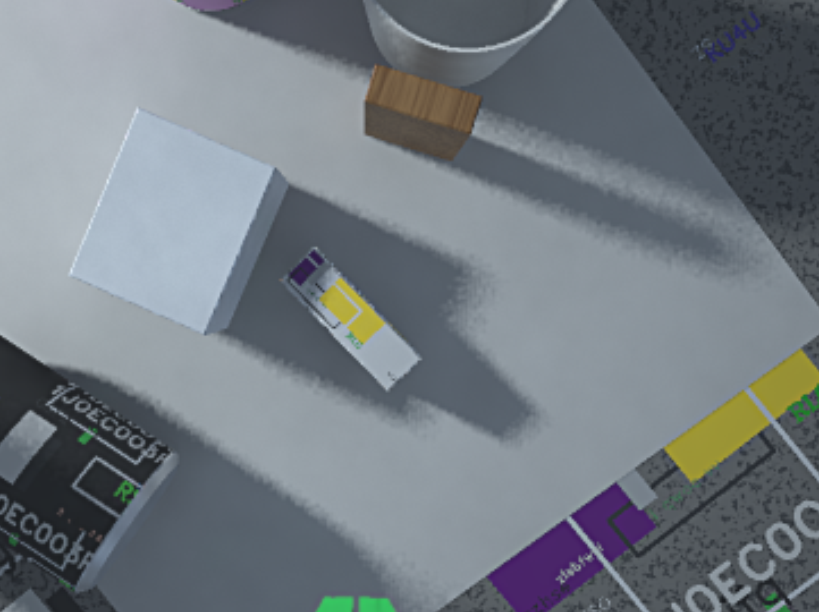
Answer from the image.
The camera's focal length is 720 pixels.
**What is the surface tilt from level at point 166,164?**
~0 deg

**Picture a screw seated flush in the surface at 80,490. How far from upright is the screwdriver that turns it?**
~24 deg

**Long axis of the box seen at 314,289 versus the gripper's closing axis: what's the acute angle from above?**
~45 deg

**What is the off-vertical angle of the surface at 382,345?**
~90 deg

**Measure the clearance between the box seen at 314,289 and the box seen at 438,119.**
~6.1 cm

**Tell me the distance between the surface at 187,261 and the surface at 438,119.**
~12.2 cm

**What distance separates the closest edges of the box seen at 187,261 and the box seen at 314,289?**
~1.8 cm

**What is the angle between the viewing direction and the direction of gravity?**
~4 deg

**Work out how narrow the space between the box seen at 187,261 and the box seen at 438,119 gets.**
~4.4 cm

